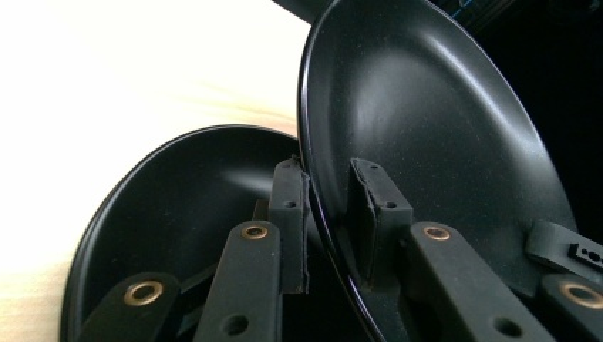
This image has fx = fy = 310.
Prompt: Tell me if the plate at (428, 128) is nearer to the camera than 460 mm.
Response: yes

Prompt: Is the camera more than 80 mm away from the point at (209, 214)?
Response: yes

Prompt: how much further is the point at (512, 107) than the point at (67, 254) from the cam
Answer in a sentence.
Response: Seen from the camera, the point at (512, 107) lies further off than the point at (67, 254) by about 82 mm.

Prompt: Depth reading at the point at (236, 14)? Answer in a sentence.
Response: The depth of the point at (236, 14) is 366 mm.

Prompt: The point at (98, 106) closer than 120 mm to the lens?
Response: no

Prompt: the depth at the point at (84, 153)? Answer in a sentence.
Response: The estimated depth of the point at (84, 153) from the camera is 175 mm.

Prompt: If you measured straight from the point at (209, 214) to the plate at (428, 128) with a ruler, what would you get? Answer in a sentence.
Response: A straight line from the point at (209, 214) to the plate at (428, 128) would be 147 mm long.

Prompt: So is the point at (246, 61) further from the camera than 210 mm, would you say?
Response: yes

